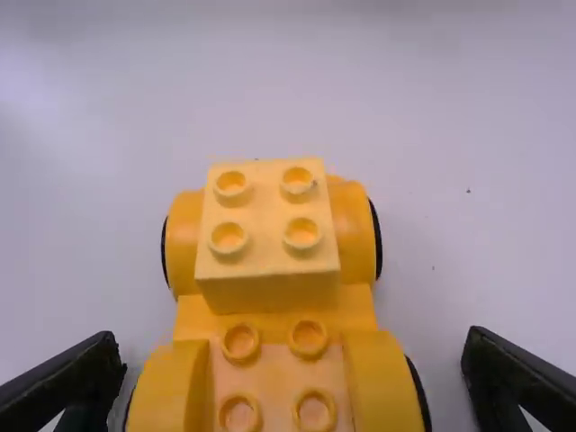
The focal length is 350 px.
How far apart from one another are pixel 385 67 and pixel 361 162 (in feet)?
0.259

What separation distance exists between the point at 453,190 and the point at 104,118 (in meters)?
0.171

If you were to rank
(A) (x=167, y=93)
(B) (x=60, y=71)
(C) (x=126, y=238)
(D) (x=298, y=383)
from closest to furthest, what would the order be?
1. (D) (x=298, y=383)
2. (C) (x=126, y=238)
3. (A) (x=167, y=93)
4. (B) (x=60, y=71)

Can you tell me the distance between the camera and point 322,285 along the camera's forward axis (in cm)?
8.2

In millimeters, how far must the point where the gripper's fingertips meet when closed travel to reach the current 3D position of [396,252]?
53

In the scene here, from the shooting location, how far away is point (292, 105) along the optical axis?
0.590ft

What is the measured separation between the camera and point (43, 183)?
0.505 feet

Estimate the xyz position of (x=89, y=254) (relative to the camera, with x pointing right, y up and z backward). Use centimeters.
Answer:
(-7.4, -1.3, -13.0)

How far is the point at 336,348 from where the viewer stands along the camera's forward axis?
0.083 meters

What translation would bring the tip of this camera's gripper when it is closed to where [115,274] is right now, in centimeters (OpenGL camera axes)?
(-6.2, 1.6, -3.0)

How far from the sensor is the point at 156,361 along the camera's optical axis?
0.078m

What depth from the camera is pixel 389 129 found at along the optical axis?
0.542 feet

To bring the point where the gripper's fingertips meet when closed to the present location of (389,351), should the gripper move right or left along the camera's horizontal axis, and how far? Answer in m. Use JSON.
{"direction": "right", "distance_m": 0.020}

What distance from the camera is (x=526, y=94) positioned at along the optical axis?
0.581ft

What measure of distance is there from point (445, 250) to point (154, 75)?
7.22 inches

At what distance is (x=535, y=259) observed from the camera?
12.0 cm

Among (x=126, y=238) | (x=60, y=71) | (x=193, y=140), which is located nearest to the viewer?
(x=126, y=238)

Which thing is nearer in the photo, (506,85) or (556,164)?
(556,164)

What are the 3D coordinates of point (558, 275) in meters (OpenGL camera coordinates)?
(0.090, -0.019, -0.116)

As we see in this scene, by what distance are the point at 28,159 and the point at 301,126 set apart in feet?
0.424

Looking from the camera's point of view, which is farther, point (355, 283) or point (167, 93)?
point (167, 93)

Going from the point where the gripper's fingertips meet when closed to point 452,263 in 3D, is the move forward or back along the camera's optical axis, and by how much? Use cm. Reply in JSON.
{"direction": "forward", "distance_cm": 2.6}

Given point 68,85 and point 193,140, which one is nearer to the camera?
point 193,140

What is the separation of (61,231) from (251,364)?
102mm

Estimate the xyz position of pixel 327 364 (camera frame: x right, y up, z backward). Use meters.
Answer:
(0.009, -0.033, -0.081)

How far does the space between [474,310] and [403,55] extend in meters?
0.157

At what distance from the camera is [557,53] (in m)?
0.199
